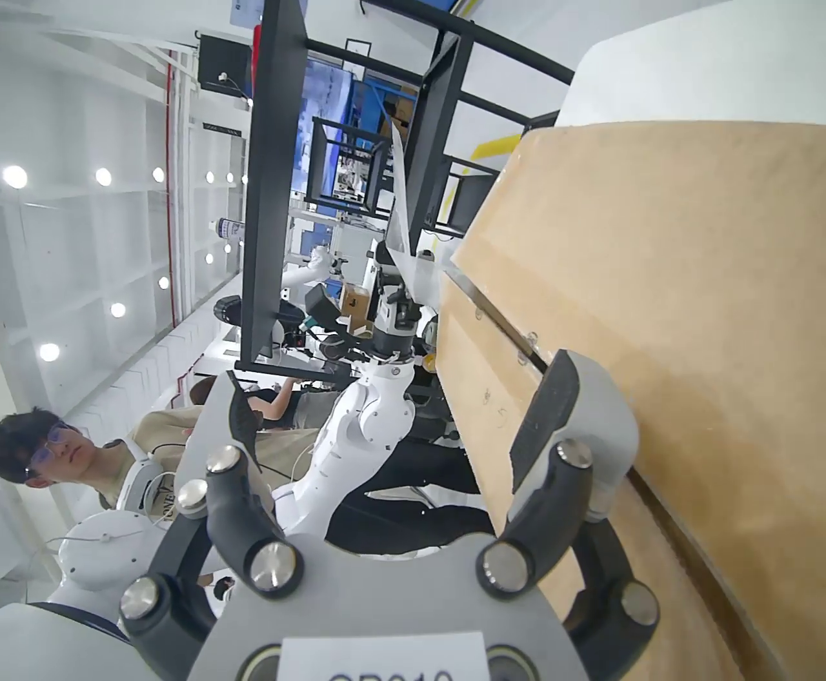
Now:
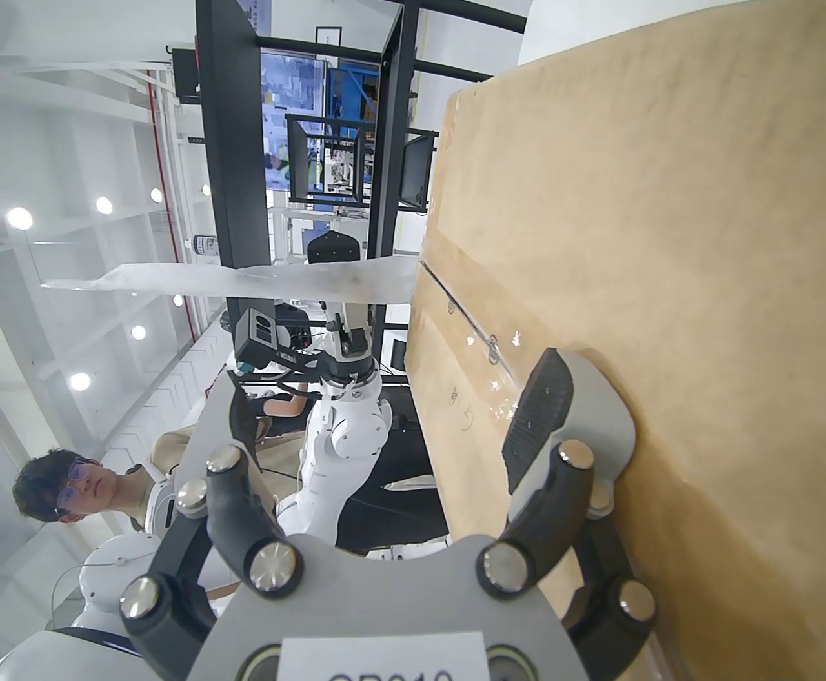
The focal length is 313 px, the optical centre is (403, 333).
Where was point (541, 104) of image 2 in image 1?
[641, 159]
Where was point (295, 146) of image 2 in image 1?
[316, 149]
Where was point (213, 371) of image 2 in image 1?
[188, 360]
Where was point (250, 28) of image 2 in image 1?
[303, 29]
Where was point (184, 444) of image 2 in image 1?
[174, 428]
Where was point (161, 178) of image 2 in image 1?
[166, 158]
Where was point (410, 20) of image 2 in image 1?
[464, 52]
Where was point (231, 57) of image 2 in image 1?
[286, 55]
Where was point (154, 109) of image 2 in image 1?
[170, 90]
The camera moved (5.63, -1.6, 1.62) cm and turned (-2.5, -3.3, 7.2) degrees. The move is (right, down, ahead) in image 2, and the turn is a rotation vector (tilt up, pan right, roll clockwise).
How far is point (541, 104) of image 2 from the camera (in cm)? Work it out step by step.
Same point in image 1: (641, 159)
Lens distortion: too large to triangulate
Depth ≈ 11.0 cm
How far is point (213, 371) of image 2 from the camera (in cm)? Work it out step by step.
Same point in image 1: (188, 360)
Lens distortion: small
Without the rotation = (188, 360) rotated by (2.5, 3.3, -7.2) degrees = (218, 370)
Shift in x = 218 − 213 = 5 px, too small to triangulate
Depth ≈ 432.6 cm
